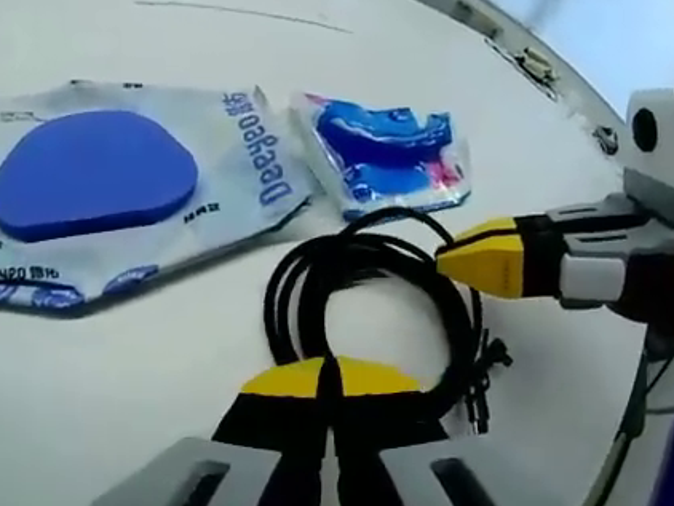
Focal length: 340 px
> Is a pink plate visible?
no
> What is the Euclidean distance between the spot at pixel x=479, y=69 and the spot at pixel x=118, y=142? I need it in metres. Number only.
0.717
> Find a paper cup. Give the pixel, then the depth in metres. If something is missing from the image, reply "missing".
missing
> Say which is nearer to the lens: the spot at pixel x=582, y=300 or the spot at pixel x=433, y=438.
spot at pixel x=433, y=438
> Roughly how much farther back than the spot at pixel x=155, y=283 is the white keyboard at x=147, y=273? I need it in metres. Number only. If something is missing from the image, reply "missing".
missing
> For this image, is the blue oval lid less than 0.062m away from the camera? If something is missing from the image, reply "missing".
no
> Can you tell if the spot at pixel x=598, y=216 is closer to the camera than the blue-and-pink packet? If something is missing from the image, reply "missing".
yes
